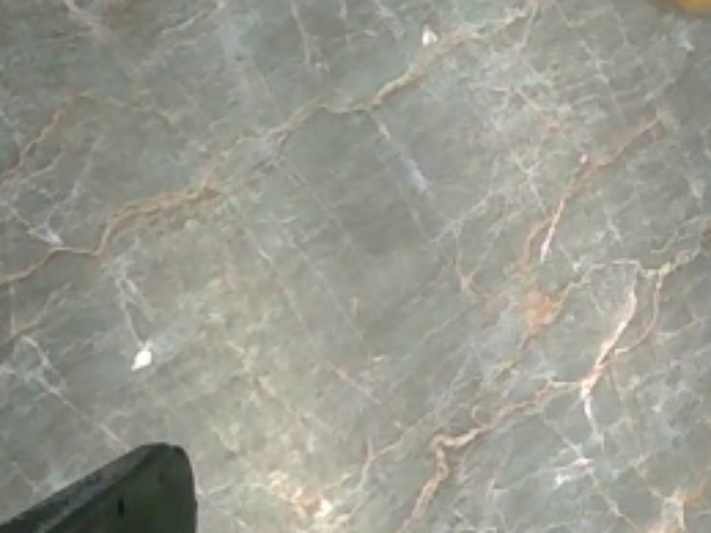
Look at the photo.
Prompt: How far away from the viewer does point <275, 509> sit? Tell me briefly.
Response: Point <275, 509> has a depth from the camera of 0.290 m.

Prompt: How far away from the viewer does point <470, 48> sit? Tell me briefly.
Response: Point <470, 48> has a depth from the camera of 0.309 m.

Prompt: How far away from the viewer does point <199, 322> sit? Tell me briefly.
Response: Point <199, 322> has a depth from the camera of 0.281 m.

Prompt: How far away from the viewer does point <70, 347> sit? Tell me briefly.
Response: Point <70, 347> has a depth from the camera of 0.270 m.

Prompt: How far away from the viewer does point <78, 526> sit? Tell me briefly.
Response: Point <78, 526> has a depth from the camera of 0.117 m.

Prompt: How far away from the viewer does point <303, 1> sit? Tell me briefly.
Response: Point <303, 1> has a depth from the camera of 0.290 m.

